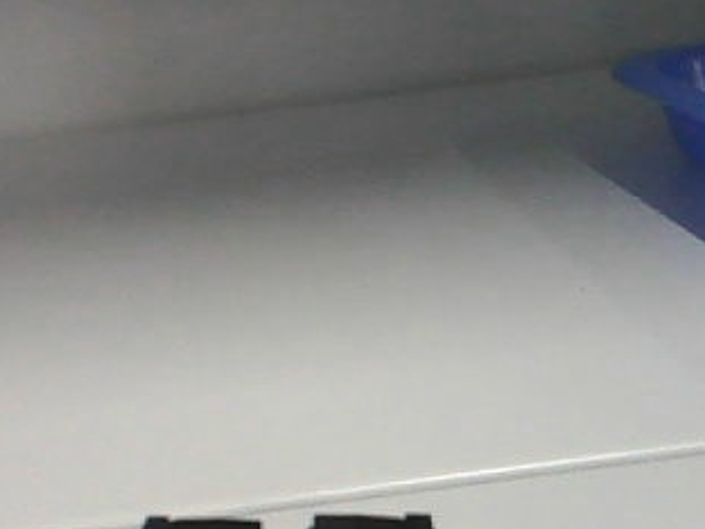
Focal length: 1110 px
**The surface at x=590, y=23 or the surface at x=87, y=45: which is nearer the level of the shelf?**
the surface at x=590, y=23

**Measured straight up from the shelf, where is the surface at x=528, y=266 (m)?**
0.00 meters

